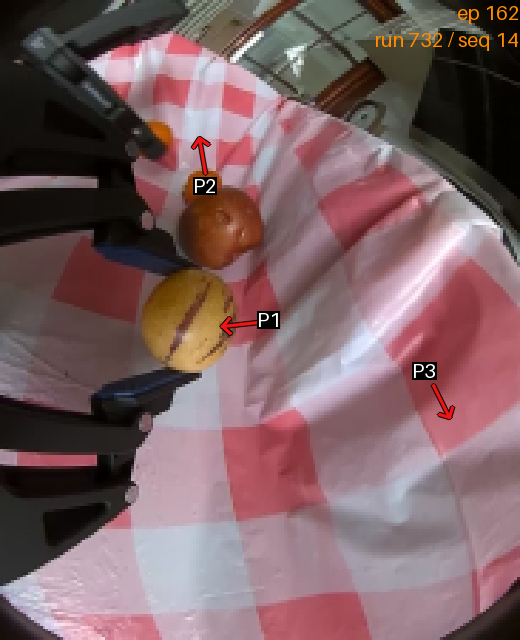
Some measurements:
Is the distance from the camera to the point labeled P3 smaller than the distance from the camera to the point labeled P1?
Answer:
yes
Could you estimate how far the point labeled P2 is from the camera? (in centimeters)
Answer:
The point labeled P2 sits about 25.7 cm away.
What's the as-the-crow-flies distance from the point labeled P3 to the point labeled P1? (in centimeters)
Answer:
That's roughly 9.6 cm.
